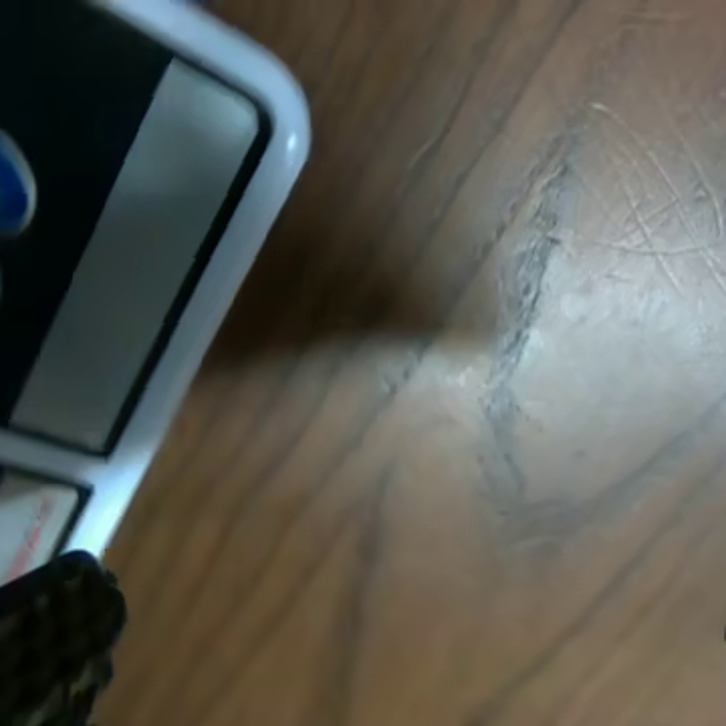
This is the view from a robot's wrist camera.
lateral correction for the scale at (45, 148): Left
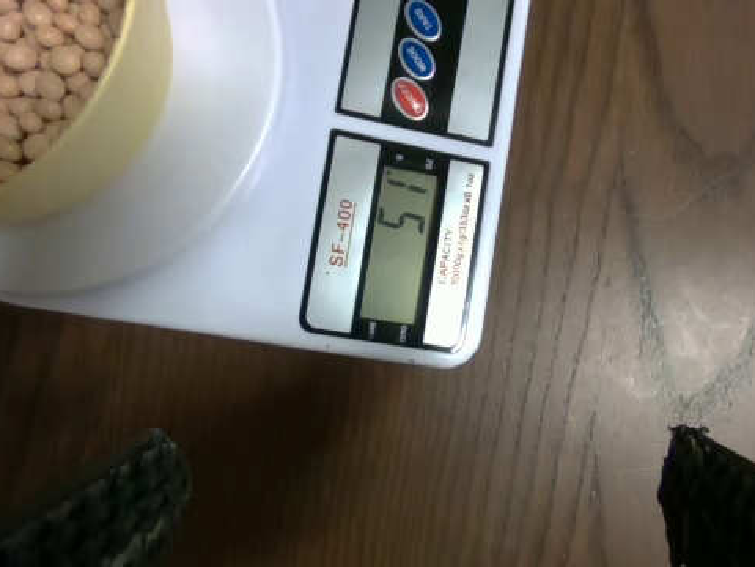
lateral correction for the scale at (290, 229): Left
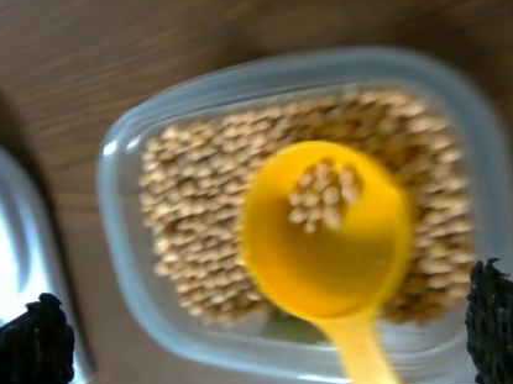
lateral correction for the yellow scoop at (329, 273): Right
